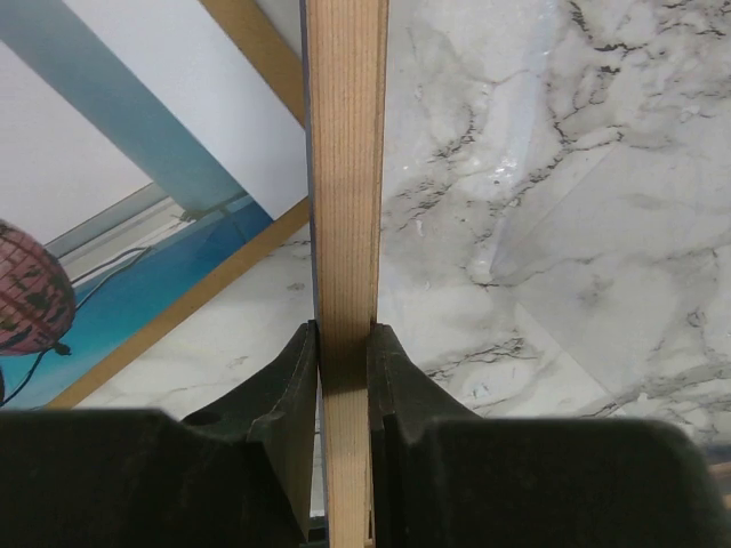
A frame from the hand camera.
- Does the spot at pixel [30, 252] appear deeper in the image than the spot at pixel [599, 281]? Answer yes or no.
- no
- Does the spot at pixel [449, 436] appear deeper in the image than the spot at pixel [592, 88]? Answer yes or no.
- no
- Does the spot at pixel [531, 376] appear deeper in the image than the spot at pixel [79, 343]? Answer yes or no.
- yes
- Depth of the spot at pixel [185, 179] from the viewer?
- 138 mm
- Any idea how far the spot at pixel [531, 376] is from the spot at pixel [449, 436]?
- 196 mm
